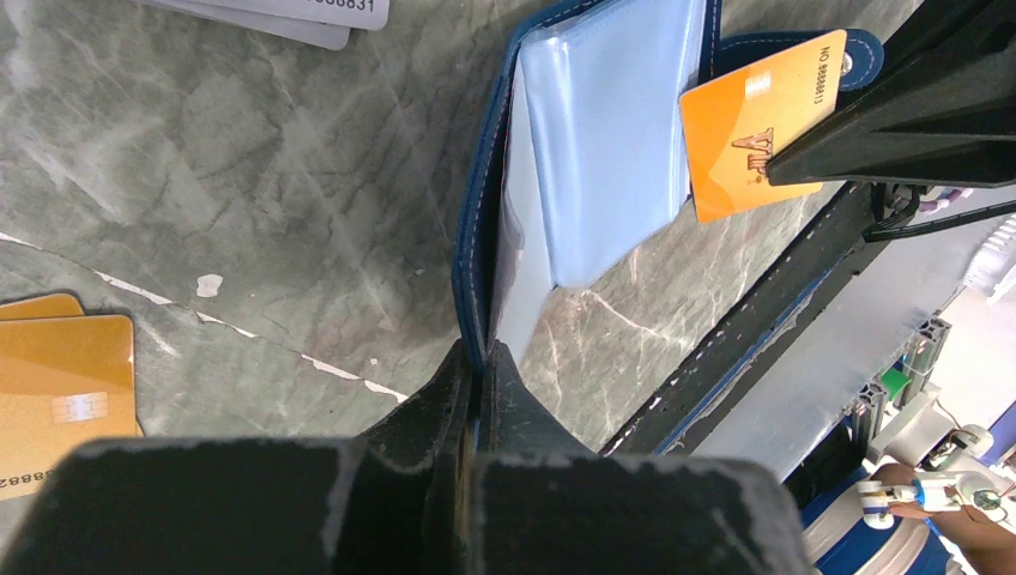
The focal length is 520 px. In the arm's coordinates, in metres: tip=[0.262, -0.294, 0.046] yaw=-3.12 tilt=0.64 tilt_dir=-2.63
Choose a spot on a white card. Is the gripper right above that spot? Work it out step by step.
White card: at (319, 35)
Where the gripper would land: (428, 289)
Error right in the image ≈ -0.024 m
Error up in the image ≈ 0.082 m
Image right, in the arm's axes = (cos(yaw), sin(yaw)) = (cos(-3.12), sin(-3.12)) = (-1.000, -0.022)
Image up, in the arm's axes = (-sin(yaw), cos(yaw)) = (0.022, -1.000)
Move = error right × image right + error up × image up = -0.024 × (-1.000, -0.022) + 0.082 × (0.022, -1.000) = (0.026, -0.081) m
Goal = tip + move = (0.262, -0.294) + (0.026, -0.081) = (0.288, -0.375) m
Distance to move = √(0.026² + (-0.081)²) = 0.085 m
Lined up (within 0.02 m)? 0.085 ≥ 0.02, so no
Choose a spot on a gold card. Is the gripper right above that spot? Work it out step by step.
Gold card: at (65, 353)
Where the gripper would land: (428, 289)
Error right in the image ≈ -0.095 m
Error up in the image ≈ 0.018 m (measured in the arm's xy plane; from this camera angle, the point appears below the landing spot)
Image right, in the arm's axes = (cos(yaw), sin(yaw)) = (cos(-3.12), sin(-3.12)) = (-1.000, -0.022)
Image up, in the arm's axes = (-sin(yaw), cos(yaw)) = (0.022, -1.000)
Move = error right × image right + error up × image up = -0.095 × (-1.000, -0.022) + 0.018 × (0.022, -1.000) = (0.095, -0.016) m
Goal = tip + move = (0.262, -0.294) + (0.095, -0.016) = (0.357, -0.310) m
Distance to move = √(0.095² + (-0.016)²) = 0.096 m
Lined up (within 0.02 m)? 0.096 ≥ 0.02, so no
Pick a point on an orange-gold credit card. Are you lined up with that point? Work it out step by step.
Orange-gold credit card: at (749, 113)
Where the gripper would land: (428, 289)
Error right in the image ≈ 0.122 m
Error up in the image ≈ 0.046 m
Image right, in the arm's axes = (cos(yaw), sin(yaw)) = (cos(-3.12), sin(-3.12)) = (-1.000, -0.022)
Image up, in the arm's axes = (-sin(yaw), cos(yaw)) = (0.022, -1.000)
Move = error right × image right + error up × image up = 0.122 × (-1.000, -0.022) + 0.046 × (0.022, -1.000) = (-0.121, -0.049) m
Goal = tip + move = (0.262, -0.294) + (-0.121, -0.049) = (0.141, -0.343) m
Distance to move = √((-0.121)² + (-0.049)²) = 0.131 m
Lined up (within 0.02 m)? 0.131 ≥ 0.02, so no
